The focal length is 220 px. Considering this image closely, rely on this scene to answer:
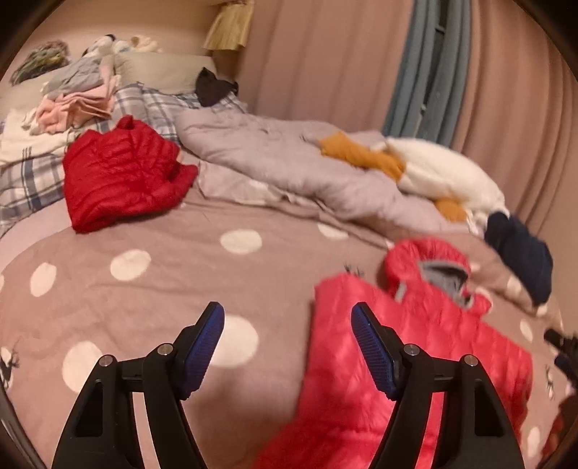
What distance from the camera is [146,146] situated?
392 millimetres

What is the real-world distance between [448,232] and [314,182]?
323 millimetres

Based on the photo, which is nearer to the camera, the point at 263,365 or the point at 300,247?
the point at 263,365

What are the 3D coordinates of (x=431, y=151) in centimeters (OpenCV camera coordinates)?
(42.0, -28.6, 51.3)

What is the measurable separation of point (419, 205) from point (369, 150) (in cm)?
24.6

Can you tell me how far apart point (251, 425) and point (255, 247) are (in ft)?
0.858

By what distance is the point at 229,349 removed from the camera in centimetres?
21.7

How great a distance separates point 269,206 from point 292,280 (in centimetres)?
20.6

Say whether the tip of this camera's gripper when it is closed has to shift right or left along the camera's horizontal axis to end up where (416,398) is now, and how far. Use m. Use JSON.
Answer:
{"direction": "right", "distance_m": 0.040}

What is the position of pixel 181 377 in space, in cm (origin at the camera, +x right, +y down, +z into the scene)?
(-3.7, 4.4, 6.2)

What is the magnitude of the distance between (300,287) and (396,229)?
0.247 meters

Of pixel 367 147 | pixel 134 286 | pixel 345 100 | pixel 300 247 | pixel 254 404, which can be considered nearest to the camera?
pixel 254 404

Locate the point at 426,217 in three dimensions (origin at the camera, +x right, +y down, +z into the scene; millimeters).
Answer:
(297, -68, 408)

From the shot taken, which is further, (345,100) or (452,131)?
(345,100)

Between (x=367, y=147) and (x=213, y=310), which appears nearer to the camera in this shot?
(x=213, y=310)

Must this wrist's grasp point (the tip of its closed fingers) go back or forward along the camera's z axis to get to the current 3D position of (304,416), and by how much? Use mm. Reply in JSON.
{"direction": "forward", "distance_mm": 27}

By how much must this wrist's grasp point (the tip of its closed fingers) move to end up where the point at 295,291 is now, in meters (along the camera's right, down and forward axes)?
(0.011, 0.023, 0.173)

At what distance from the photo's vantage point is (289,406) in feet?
0.585

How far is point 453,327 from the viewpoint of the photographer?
229mm

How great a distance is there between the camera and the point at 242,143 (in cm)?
62.9

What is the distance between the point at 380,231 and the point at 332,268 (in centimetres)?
16.1

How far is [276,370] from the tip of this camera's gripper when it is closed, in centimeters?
12.1

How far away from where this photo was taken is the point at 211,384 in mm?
181

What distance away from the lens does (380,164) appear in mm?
558

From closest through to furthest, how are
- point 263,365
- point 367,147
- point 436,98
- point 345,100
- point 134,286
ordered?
point 263,365, point 134,286, point 367,147, point 436,98, point 345,100

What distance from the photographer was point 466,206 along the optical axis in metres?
0.490

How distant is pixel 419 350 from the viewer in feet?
0.232
